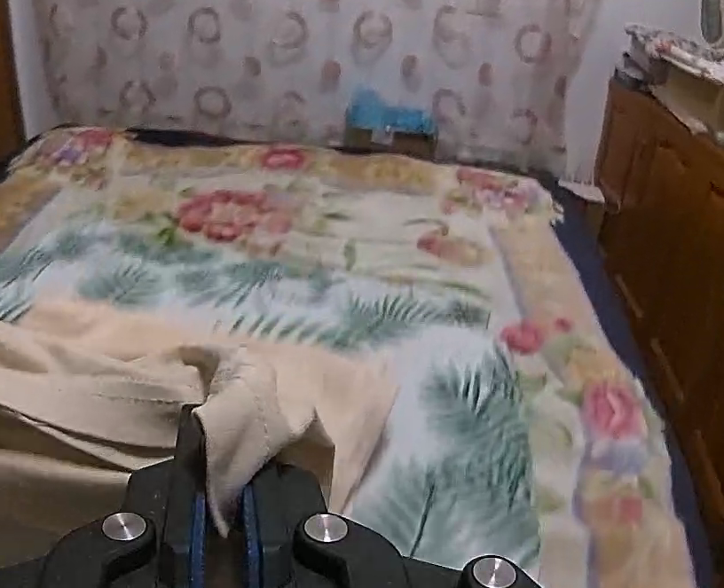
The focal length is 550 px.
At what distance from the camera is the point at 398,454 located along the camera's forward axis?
0.310 meters

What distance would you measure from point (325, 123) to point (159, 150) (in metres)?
0.856

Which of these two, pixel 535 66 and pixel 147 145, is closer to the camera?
pixel 147 145

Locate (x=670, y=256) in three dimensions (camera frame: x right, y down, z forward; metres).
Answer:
(0.973, -0.102, 1.504)

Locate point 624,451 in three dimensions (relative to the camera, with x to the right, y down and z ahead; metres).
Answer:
(0.379, 0.214, 0.684)

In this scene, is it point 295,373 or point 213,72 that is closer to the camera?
point 295,373

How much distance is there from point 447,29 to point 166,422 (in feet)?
6.700

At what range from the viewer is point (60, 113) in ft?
6.728

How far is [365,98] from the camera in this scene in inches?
79.44

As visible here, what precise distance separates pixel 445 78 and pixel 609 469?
1.654 metres

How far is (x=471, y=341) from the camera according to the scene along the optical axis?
15.89 inches

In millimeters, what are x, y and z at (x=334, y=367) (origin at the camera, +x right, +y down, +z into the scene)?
(-16, 45, 333)

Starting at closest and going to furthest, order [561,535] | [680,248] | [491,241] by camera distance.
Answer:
[561,535] < [491,241] < [680,248]

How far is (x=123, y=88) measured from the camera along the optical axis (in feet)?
6.557

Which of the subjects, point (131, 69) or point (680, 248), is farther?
point (131, 69)

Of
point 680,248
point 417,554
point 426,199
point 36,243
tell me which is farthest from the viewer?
point 680,248

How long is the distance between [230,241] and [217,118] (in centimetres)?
124.8

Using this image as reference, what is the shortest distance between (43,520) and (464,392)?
285mm

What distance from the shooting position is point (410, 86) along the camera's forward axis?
1.983 metres

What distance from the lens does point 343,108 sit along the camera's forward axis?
6.702ft

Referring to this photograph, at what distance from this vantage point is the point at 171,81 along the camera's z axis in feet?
6.514

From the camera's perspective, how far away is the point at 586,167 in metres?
2.109

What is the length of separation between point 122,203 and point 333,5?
1.201m
